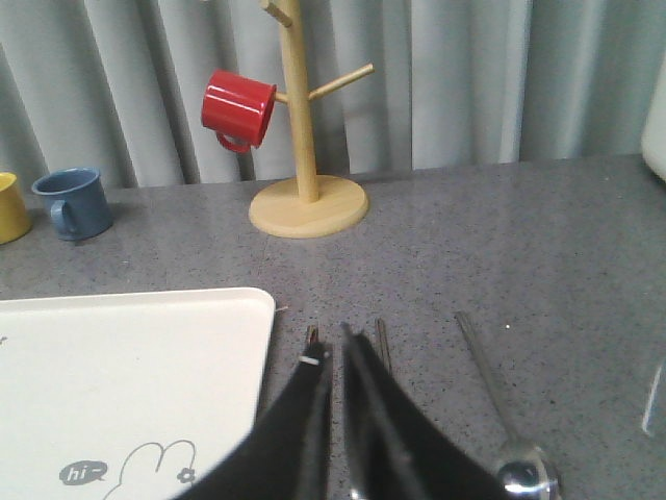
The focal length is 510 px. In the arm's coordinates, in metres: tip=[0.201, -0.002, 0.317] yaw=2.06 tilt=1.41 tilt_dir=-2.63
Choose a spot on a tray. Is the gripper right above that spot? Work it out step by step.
Tray: at (130, 390)
Where the gripper would land: below the picture
Gap right in the picture ~ -0.185 m
Gap up in the picture ~ 0.203 m
Picture right, in the arm's axes = (cos(yaw), sin(yaw)) = (cos(2.06), sin(2.06)) = (-0.470, 0.883)
Picture up, in the arm's axes = (-sin(yaw), cos(yaw)) = (-0.883, -0.470)
Move = gap right * picture right + gap up * picture up = -0.185 * (-0.470, 0.883) + 0.203 * (-0.883, -0.470) = (-0.092, -0.259) m
Goal = tip + move = (0.201, -0.002) + (-0.092, -0.259) = (0.109, -0.261) m
Distance to move = sqrt((-0.092)**2 + (-0.259)**2) = 0.275 m
Lined up (within 0.02 m)? 0.275 >= 0.02, so no
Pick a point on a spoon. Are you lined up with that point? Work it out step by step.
Spoon: at (528, 476)
Where the gripper would land: below the picture
Gap right in the picture ~ 0.090 m
Gap up in the picture ~ 0.116 m
Picture right, in the arm's axes = (cos(yaw), sin(yaw)) = (cos(2.06), sin(2.06)) = (-0.470, 0.883)
Picture up, in the arm's axes = (-sin(yaw), cos(yaw)) = (-0.883, -0.470)
Move = gap right * picture right + gap up * picture up = 0.090 * (-0.470, 0.883) + 0.116 * (-0.883, -0.470) = (-0.145, 0.025) m
Goal = tip + move = (0.201, -0.002) + (-0.145, 0.025) = (0.056, 0.023) m
Distance to move = sqrt((-0.145)**2 + 0.025**2) = 0.147 m
Lined up (within 0.02 m)? 0.147 >= 0.02, so no
